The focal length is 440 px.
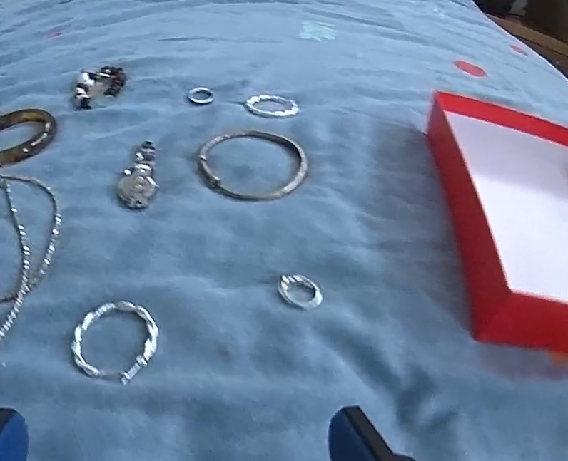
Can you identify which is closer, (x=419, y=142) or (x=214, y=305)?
(x=214, y=305)

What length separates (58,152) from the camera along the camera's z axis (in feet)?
0.925

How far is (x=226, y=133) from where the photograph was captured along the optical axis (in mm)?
304

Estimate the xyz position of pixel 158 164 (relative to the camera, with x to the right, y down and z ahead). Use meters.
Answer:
(-0.081, -0.045, 0.279)

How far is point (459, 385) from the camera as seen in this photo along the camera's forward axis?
18.0 centimetres

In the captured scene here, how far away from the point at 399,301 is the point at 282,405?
7.9cm

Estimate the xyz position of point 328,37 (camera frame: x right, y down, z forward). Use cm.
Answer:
(6.6, -24.1, 51.1)

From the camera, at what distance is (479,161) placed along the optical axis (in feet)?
1.058

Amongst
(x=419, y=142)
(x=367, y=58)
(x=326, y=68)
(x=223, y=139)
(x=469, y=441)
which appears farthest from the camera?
(x=367, y=58)

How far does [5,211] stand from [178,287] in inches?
5.33

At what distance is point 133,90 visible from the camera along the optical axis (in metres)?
0.351

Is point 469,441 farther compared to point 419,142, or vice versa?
point 419,142

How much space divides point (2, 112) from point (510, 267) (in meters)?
0.414

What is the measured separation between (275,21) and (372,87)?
0.755 feet

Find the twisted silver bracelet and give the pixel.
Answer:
(115, 341)

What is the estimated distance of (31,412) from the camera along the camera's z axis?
0.485 feet

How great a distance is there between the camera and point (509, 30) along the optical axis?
1.368 meters

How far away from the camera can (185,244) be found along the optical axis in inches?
8.85
